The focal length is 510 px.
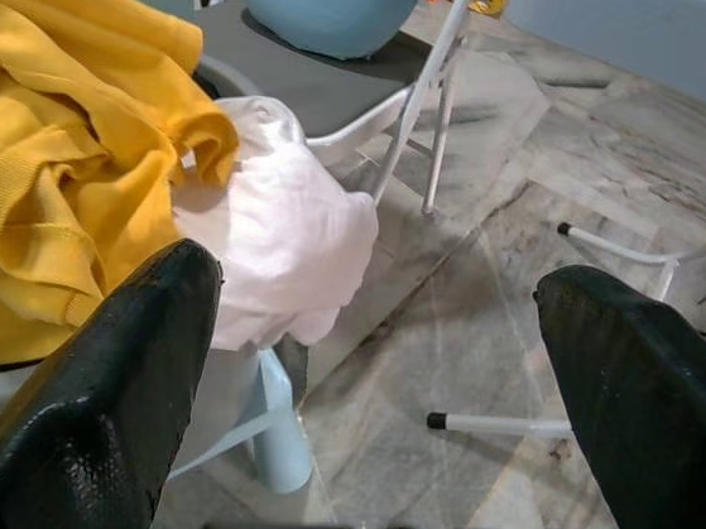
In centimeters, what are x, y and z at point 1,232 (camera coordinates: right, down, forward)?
(-15.0, -1.3, 21.4)

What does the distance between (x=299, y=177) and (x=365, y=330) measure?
2.197 ft

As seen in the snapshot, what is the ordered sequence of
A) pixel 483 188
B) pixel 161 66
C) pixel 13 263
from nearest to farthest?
pixel 13 263, pixel 161 66, pixel 483 188

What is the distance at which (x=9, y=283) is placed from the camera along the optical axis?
222 millimetres

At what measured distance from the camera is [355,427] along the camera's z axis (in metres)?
0.855

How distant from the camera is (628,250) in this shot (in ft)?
3.419

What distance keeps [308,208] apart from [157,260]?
0.727 ft

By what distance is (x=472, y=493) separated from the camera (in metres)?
0.815

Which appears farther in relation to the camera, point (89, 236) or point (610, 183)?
point (610, 183)

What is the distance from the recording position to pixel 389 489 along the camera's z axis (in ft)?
2.636

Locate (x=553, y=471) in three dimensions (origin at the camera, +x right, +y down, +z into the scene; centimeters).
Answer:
(32.6, 33.7, 84.8)

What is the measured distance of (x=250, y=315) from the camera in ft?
0.889

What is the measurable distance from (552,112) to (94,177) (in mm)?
1389

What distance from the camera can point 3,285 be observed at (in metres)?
0.222

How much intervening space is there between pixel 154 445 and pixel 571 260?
113.8 cm

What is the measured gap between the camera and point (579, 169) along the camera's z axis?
4.190 feet

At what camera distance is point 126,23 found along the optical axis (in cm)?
28.0

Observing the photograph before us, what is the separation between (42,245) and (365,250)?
0.189m

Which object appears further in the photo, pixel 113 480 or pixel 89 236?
pixel 89 236

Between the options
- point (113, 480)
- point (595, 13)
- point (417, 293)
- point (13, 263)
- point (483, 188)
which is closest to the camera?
point (113, 480)

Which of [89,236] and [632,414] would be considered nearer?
[632,414]

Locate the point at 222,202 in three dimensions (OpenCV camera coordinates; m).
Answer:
(-0.077, -0.036, 0.298)

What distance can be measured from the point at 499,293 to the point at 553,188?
35.7 cm
